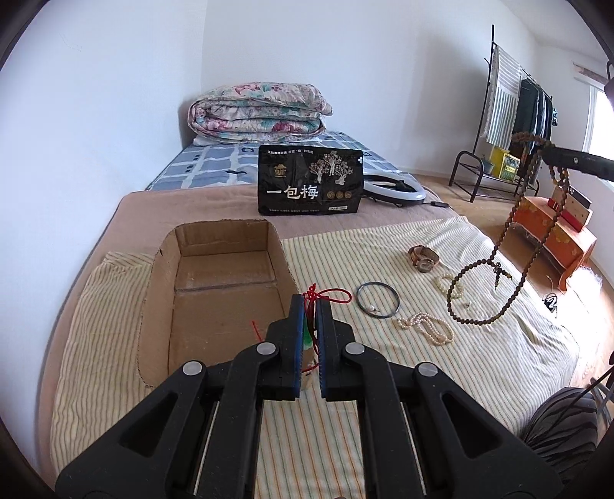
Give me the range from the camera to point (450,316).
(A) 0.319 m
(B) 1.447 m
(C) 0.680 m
A

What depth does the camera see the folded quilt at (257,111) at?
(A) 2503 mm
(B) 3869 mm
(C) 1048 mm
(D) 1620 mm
C

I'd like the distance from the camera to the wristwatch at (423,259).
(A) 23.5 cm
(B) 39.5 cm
B

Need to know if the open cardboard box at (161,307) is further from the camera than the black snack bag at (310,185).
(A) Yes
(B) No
B

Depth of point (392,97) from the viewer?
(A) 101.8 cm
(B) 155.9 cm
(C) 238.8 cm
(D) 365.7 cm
B

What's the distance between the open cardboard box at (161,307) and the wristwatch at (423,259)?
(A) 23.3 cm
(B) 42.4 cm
B

